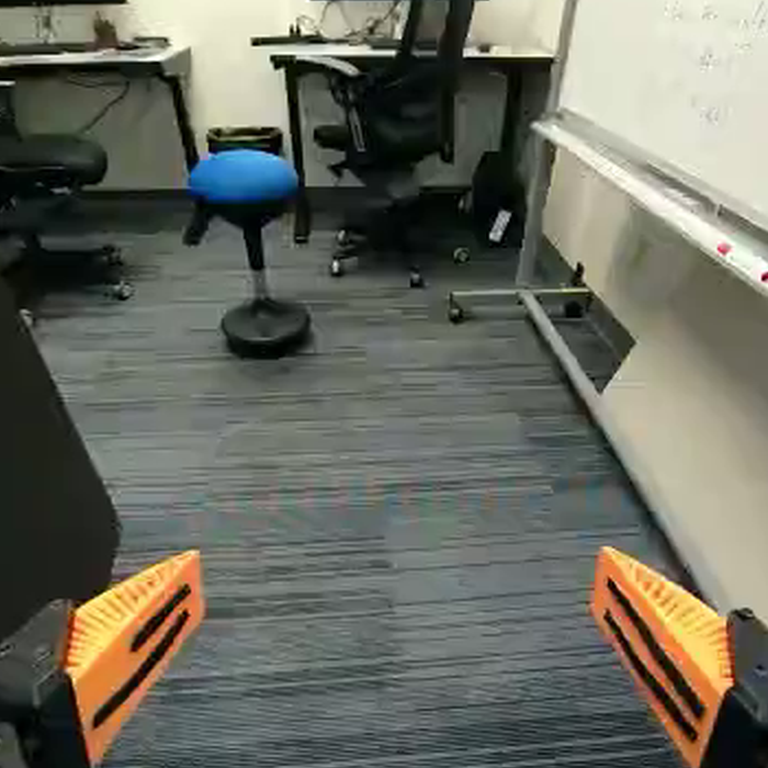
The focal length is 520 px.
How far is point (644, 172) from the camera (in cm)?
116.1
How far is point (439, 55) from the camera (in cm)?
185.3
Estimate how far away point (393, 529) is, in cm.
128.3
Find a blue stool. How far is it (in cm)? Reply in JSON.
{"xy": [246, 187], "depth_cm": 147.1}
